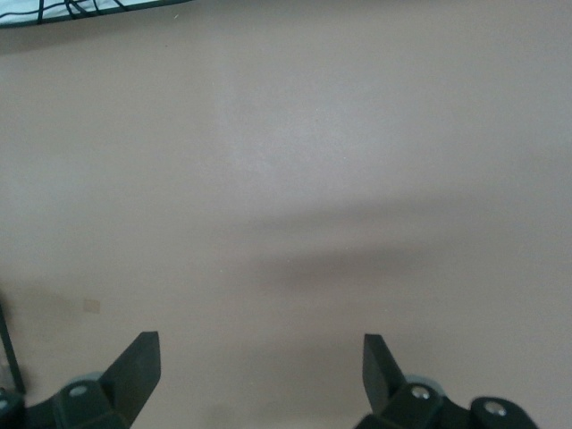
The surface at (13,334) appears at a camera distance of 60.4cm.
The surface at (94,307) sits 58.6cm from the camera.
In the real scene, the surface at (94,307) and the surface at (548,84) are separated by 78.8cm, point to point.
